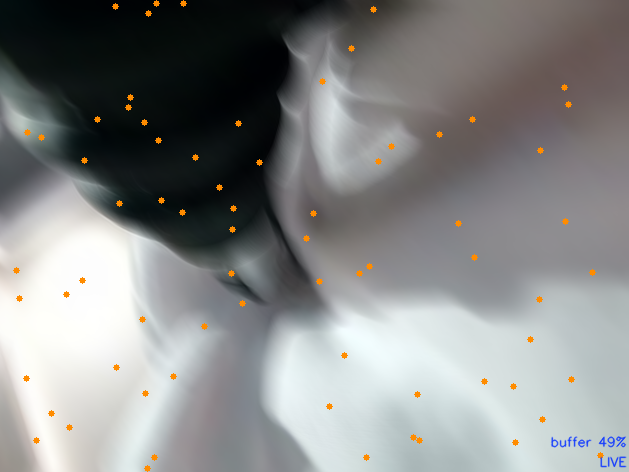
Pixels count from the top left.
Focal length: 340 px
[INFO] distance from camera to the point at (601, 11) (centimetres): 9.1
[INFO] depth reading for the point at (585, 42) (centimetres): 9.4
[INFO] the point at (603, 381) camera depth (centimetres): 8.4
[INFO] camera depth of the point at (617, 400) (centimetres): 8.2
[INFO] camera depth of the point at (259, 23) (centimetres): 5.3
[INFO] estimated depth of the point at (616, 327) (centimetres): 8.6
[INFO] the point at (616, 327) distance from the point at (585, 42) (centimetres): 7.4
